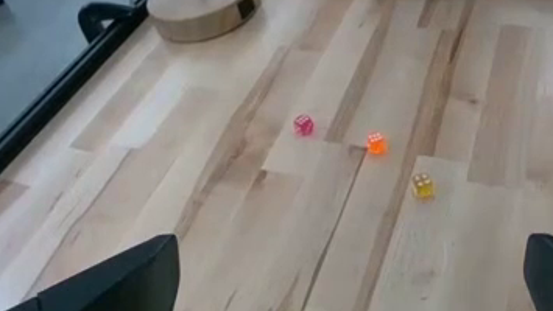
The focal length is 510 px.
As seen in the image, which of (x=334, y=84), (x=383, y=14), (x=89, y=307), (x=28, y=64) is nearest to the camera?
(x=89, y=307)

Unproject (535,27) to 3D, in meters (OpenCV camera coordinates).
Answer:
(0.267, -0.133, 0.504)

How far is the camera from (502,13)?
1.745ft

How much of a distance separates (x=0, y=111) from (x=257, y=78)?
2.16m

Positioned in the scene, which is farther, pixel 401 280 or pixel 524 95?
pixel 524 95

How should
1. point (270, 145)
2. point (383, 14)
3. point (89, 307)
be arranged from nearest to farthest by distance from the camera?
point (89, 307) < point (270, 145) < point (383, 14)

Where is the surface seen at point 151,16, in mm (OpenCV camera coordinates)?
(-151, -171, 632)

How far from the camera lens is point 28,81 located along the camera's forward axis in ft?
8.05

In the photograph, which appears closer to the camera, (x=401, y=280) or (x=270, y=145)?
(x=401, y=280)

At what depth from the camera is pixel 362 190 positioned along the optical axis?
0.41 metres

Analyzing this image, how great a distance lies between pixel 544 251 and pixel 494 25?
19.15 inches

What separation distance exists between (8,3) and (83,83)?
9.543ft

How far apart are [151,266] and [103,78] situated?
56.4 cm

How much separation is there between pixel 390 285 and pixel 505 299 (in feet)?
0.25

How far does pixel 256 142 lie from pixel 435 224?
0.19 meters

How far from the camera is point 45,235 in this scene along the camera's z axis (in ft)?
1.51

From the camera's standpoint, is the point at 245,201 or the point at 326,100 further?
the point at 326,100

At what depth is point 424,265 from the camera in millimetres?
355

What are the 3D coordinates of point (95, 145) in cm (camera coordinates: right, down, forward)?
(-18.5, -1.0, 53.2)

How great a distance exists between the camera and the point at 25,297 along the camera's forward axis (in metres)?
0.42

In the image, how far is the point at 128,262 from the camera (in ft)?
0.30

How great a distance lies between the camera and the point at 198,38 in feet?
2.03

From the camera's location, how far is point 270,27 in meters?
0.61
